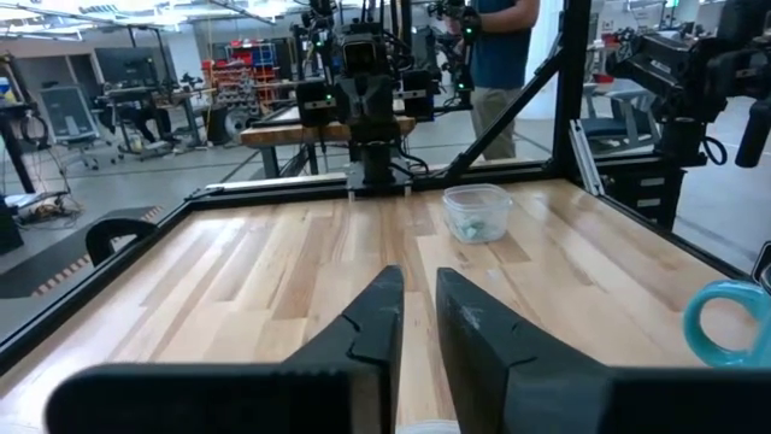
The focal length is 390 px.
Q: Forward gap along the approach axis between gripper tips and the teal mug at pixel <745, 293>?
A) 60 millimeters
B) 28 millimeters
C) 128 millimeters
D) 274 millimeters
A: C) 128 millimeters
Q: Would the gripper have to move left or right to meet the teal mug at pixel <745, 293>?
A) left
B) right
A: B) right
